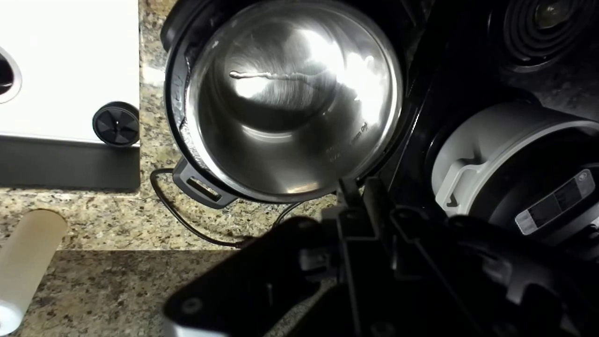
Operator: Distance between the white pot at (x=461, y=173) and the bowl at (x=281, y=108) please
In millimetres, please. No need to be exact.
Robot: 255
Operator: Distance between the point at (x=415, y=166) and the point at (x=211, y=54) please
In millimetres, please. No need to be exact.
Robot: 427
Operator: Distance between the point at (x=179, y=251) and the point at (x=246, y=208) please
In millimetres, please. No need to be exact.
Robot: 149
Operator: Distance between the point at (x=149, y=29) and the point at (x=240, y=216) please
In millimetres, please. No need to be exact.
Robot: 334
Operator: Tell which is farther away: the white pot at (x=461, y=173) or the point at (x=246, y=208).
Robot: point at (x=246, y=208)
